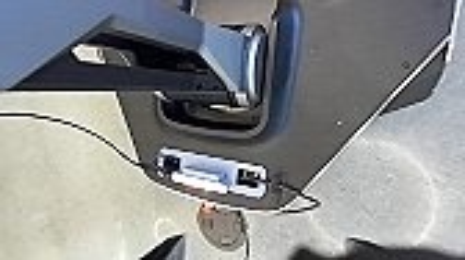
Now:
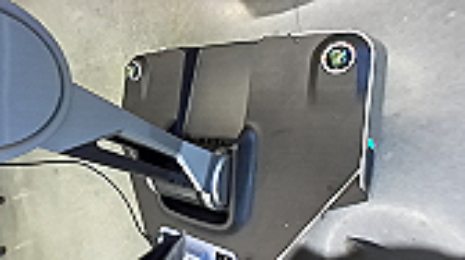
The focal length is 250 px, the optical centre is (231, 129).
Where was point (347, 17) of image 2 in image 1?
out of view
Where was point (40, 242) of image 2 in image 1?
out of view
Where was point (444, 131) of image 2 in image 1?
out of view
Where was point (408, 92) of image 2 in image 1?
out of view
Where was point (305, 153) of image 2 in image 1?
[371, 24]
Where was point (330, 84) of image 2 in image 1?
out of view
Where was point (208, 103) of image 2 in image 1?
out of view
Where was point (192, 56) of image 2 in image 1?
out of view
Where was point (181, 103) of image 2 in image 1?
out of view
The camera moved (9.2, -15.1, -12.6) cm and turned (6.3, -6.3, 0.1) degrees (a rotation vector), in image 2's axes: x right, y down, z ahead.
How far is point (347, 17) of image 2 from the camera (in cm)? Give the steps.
In image 1: out of view, so can't triangulate
Depth by eye ≈ 67.9 cm
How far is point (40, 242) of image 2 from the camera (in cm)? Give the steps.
In image 1: out of view, so can't triangulate
Depth by eye ≈ 179.6 cm
